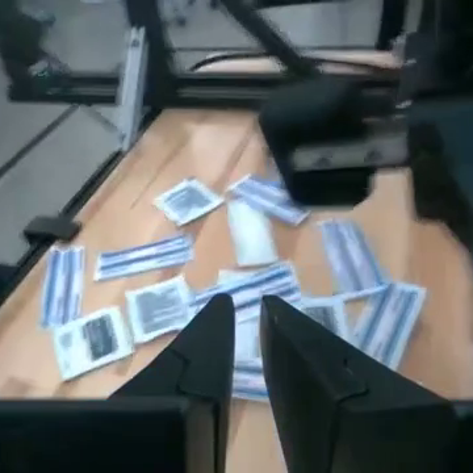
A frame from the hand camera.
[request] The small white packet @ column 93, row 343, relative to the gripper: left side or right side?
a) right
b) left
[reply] b
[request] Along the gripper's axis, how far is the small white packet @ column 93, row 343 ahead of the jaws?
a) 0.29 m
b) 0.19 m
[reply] b
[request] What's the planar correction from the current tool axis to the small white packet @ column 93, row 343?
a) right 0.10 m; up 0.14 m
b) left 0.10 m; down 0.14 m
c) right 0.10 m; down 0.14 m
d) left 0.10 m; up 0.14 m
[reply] b
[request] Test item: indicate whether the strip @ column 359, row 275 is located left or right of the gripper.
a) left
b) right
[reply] b
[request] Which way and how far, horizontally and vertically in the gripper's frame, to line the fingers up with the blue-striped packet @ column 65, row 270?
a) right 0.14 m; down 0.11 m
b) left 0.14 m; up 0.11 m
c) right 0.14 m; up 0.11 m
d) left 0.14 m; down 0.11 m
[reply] d
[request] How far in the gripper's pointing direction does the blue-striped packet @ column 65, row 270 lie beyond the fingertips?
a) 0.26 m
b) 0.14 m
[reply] a
